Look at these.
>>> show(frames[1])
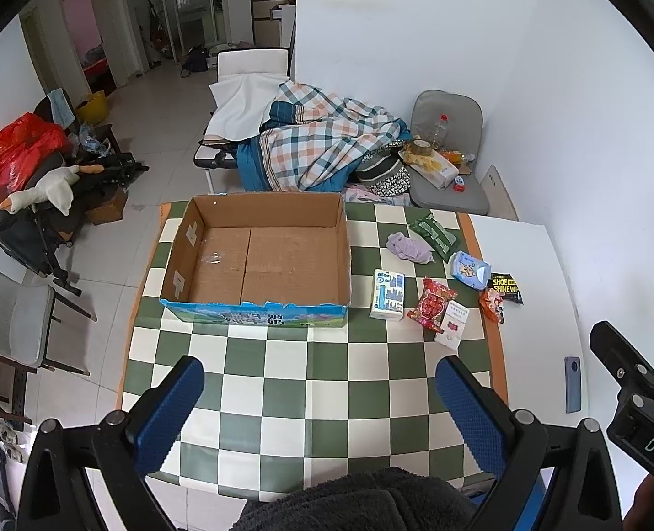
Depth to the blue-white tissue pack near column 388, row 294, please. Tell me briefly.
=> 0.553 m or so.
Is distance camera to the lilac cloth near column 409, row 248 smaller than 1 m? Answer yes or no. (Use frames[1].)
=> yes
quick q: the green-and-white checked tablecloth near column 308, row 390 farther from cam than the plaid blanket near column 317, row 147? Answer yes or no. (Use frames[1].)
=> no
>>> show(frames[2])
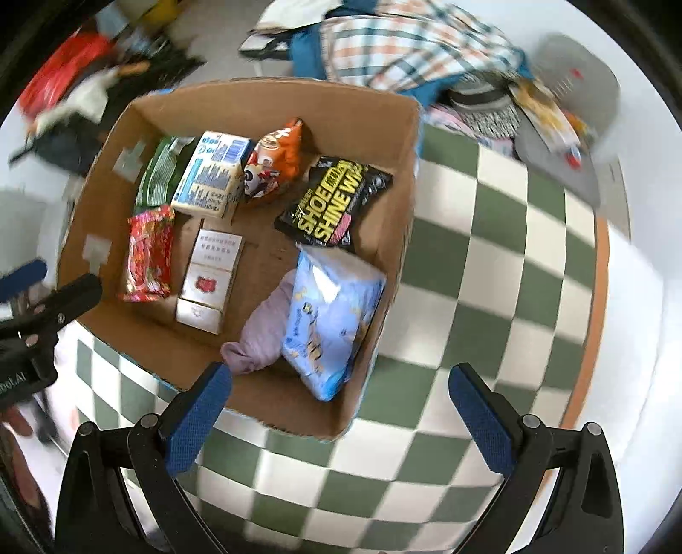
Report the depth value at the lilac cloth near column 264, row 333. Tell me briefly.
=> Roughly 0.218 m.
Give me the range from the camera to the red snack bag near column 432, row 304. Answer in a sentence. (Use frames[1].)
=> The depth is 0.566 m.
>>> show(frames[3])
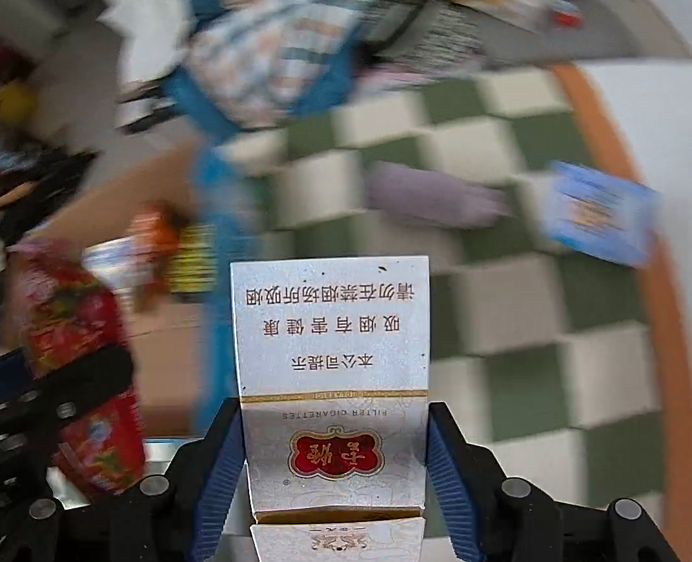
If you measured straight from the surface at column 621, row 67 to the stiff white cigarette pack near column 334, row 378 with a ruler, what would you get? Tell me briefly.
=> 0.500 m
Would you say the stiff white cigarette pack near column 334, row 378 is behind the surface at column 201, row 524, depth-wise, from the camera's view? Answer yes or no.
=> yes
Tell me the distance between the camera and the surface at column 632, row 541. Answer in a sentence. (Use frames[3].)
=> I'd estimate 0.048 m.
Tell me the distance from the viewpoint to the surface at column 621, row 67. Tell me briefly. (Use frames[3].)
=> About 0.343 m from the camera.
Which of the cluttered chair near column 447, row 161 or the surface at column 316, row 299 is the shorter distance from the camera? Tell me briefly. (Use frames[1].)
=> the surface at column 316, row 299
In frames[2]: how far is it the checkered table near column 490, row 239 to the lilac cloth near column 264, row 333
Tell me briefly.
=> About 0.265 m apart.
